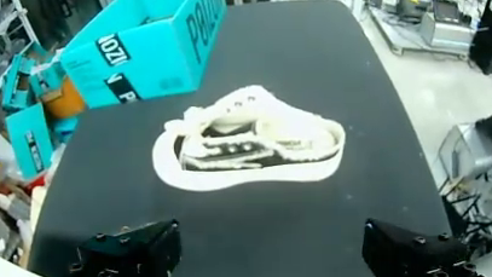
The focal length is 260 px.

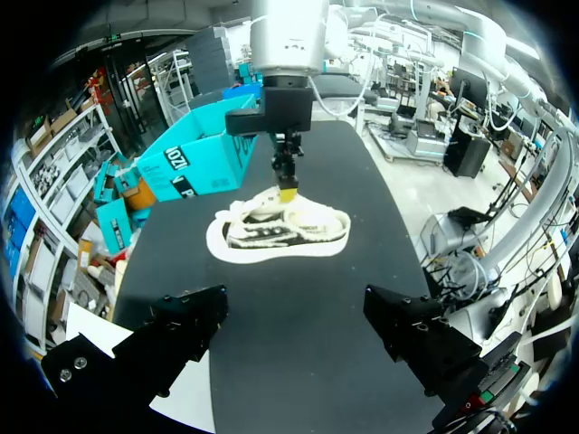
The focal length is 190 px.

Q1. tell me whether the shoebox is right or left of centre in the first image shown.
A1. left

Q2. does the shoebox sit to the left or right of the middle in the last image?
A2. left

